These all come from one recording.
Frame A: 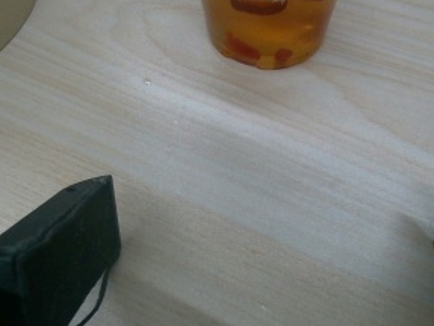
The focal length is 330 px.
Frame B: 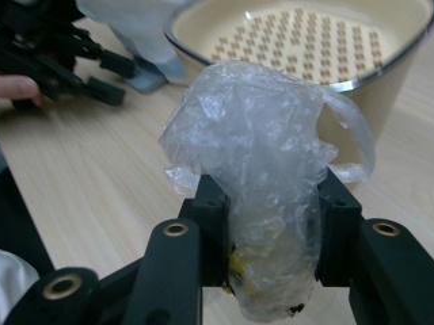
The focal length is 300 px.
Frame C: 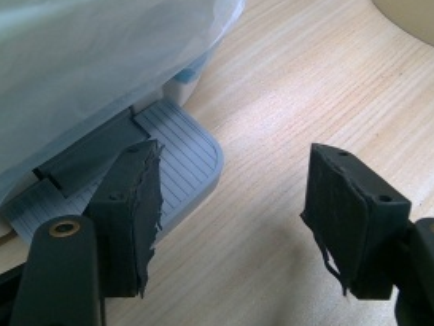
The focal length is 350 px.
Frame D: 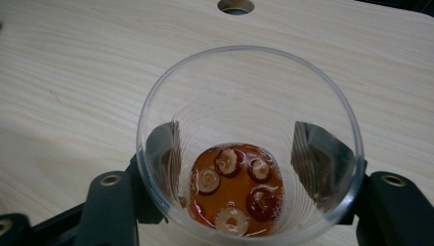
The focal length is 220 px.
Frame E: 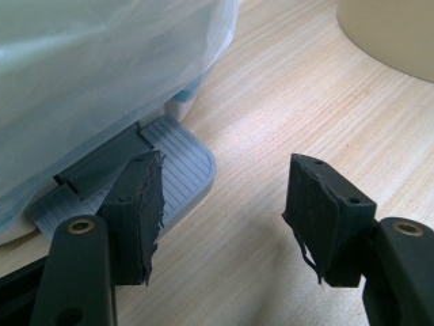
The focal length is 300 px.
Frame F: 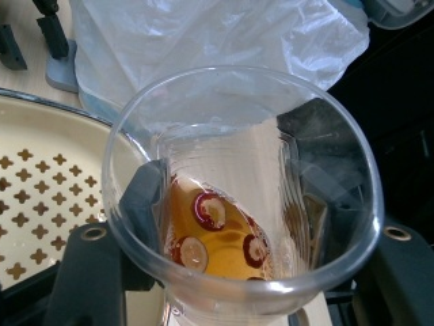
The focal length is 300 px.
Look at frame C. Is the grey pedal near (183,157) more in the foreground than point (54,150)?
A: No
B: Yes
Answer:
A
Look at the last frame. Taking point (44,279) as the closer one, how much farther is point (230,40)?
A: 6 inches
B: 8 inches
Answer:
A
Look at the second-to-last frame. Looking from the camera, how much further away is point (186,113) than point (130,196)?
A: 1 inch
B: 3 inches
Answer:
B
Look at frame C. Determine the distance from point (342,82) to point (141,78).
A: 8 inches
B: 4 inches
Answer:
B
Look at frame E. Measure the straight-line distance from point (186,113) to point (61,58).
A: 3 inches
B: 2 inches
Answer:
A
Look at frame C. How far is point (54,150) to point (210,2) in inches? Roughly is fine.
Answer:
2 inches.
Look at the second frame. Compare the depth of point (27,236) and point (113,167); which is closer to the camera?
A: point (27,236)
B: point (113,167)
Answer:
B
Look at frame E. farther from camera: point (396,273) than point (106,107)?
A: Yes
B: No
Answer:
B
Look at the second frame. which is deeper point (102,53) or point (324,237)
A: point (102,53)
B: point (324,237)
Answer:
A
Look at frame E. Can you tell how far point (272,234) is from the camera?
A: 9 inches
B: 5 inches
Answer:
B
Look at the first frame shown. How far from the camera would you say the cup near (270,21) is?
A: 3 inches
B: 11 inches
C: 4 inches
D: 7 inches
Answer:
C
